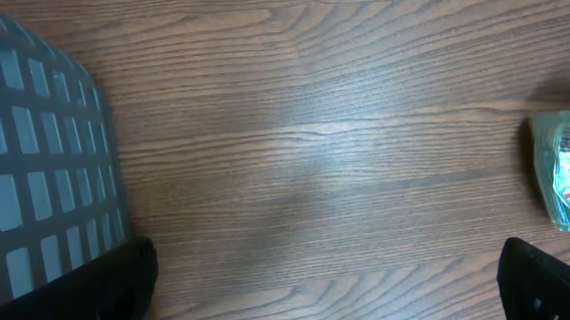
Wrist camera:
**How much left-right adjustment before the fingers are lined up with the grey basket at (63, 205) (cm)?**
It's 16.2 centimeters left.

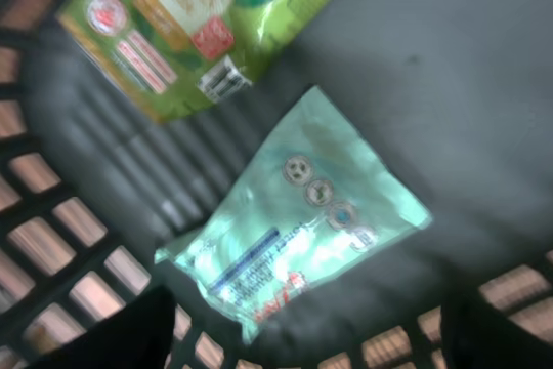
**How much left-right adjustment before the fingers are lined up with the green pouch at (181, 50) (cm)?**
It's 4.6 centimeters left.

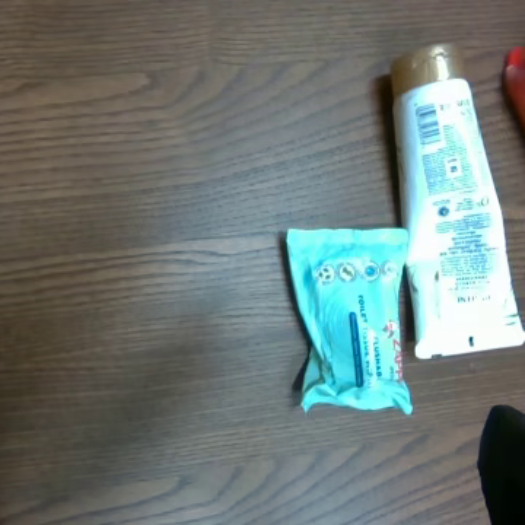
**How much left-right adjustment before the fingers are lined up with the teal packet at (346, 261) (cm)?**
It's 8.3 centimeters right.

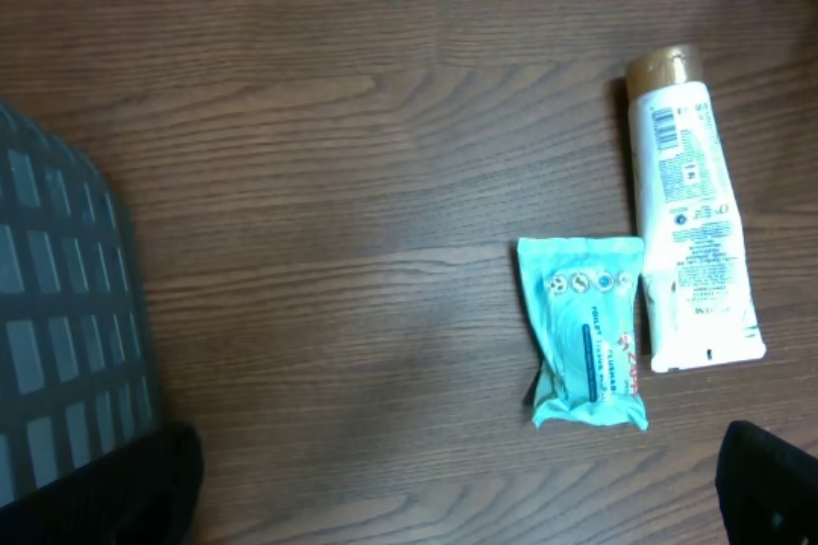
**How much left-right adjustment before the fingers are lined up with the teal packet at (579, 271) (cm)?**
It's 8.3 centimeters right.

